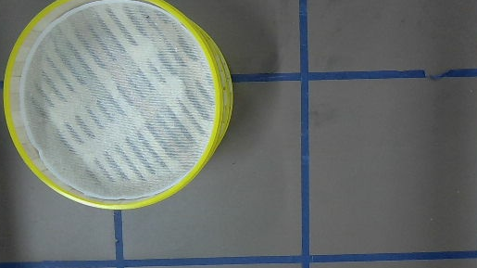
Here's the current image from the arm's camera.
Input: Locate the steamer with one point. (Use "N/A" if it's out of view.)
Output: (115, 98)
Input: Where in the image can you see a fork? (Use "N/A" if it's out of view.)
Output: N/A
